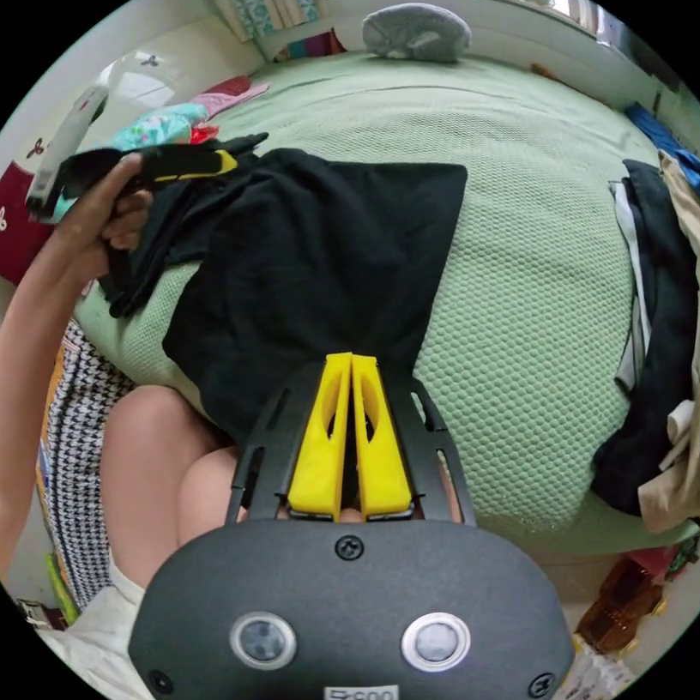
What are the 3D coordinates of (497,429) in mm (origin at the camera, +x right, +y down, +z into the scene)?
(105, 55, 143)

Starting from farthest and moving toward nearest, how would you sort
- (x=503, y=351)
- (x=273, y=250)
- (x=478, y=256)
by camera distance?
(x=273, y=250) > (x=478, y=256) > (x=503, y=351)

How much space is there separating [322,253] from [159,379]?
0.851 feet

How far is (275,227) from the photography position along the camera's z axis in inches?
8.69

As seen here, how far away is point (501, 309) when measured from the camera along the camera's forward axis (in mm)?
165

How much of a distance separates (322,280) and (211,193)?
0.264 m

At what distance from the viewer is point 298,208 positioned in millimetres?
220

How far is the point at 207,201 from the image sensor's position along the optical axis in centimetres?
27.4

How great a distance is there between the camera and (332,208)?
0.215 metres

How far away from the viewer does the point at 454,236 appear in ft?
0.638

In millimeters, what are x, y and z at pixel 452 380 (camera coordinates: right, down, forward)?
(74, 21, 160)

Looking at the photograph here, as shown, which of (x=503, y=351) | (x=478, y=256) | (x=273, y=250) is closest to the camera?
(x=503, y=351)

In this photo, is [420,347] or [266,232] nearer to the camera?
[420,347]

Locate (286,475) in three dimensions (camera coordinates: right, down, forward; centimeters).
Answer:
(-1.9, 3.7, 6.3)

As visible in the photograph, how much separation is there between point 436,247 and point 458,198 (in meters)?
0.069

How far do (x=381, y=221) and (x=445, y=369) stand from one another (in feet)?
0.478

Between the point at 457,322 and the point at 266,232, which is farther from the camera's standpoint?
the point at 266,232

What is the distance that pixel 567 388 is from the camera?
0.132 metres

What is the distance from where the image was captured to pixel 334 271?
201mm

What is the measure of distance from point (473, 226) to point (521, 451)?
0.649 ft

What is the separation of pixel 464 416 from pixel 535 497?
91 millimetres

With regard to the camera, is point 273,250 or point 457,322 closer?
point 457,322

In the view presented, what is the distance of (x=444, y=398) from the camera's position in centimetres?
15.9
